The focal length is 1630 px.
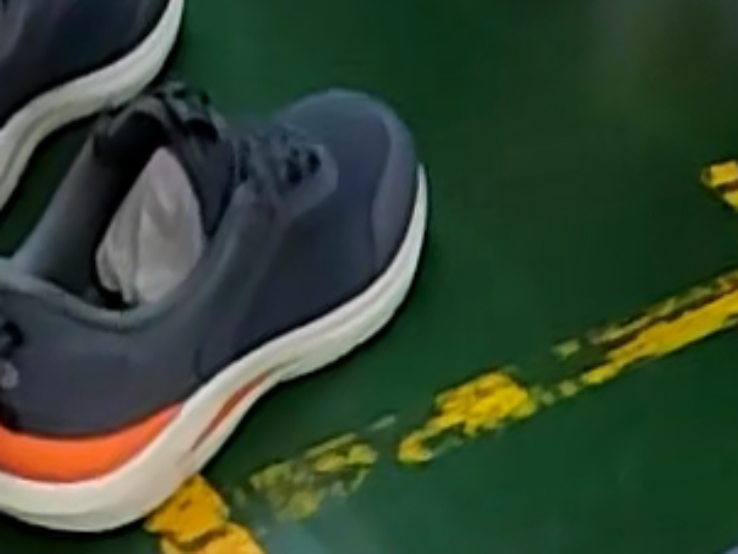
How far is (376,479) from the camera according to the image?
0.787 meters

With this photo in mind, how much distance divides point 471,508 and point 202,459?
131 millimetres

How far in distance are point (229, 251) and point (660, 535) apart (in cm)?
23.9

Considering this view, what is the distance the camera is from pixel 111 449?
709 mm

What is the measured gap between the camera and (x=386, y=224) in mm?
851

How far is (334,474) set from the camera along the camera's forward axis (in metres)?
0.779

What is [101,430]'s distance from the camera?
0.711m

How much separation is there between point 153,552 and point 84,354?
103 mm

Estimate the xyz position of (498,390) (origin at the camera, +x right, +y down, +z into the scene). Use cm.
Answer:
(6.6, 5.8, 83.6)

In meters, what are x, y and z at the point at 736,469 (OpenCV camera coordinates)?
(0.181, 0.094, 0.812)

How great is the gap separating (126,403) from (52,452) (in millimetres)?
38

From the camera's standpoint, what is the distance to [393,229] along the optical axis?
2.811 ft

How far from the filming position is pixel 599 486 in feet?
2.608

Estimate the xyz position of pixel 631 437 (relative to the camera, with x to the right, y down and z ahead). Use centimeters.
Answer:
(13.1, 8.0, 82.7)

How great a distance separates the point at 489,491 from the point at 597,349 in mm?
114

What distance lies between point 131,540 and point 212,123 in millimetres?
193

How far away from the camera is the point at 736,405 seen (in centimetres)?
85.4

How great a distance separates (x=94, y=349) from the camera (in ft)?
2.276
